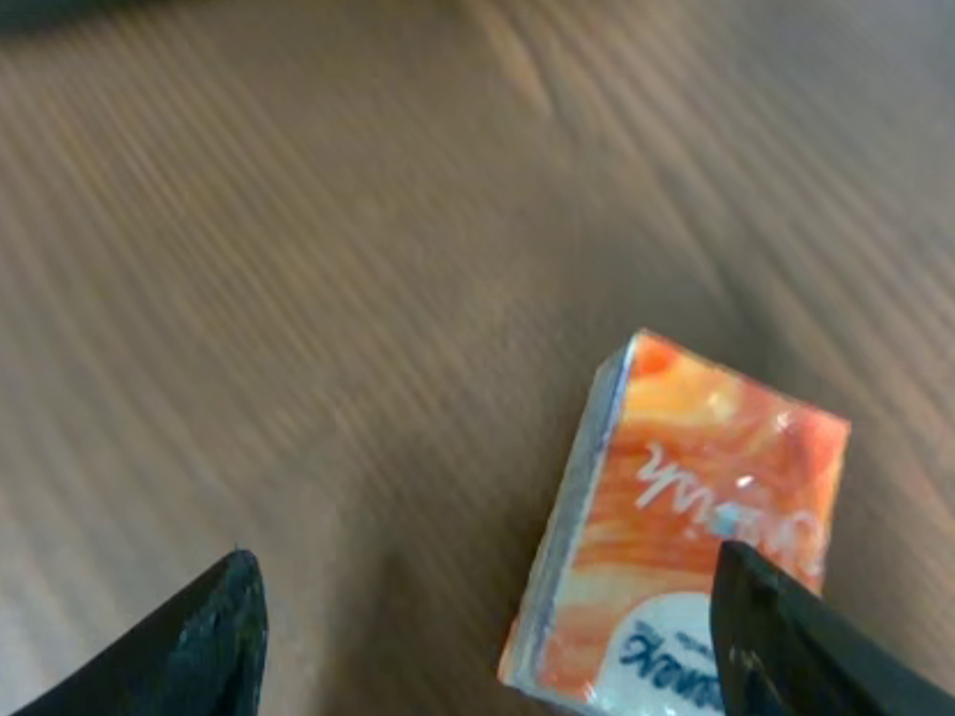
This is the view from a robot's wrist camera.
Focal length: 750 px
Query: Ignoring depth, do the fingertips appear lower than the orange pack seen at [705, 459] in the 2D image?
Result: Yes.
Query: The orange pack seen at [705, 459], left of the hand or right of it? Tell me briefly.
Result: Compared with the jaws, the orange pack seen at [705, 459] is off to the right.
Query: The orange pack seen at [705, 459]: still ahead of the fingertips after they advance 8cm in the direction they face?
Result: No
